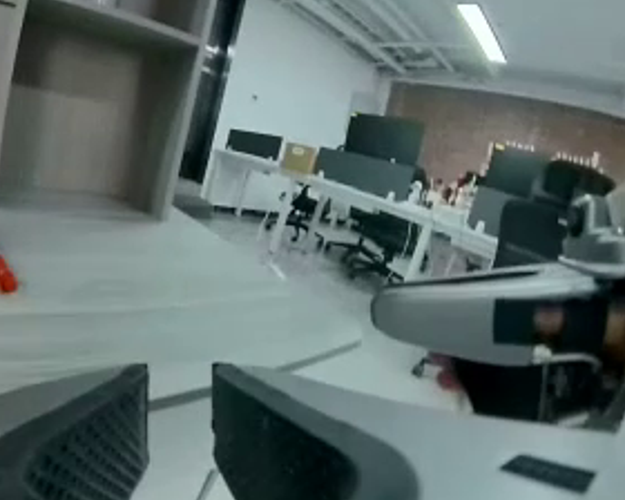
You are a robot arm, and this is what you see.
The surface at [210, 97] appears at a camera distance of 334.5 centimetres.
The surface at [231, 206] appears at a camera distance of 397.0 centimetres.
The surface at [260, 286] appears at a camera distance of 36.7 centimetres.
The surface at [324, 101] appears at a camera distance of 456.0 centimetres.
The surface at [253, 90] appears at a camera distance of 362.8 centimetres.
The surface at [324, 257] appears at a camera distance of 357.6 centimetres.
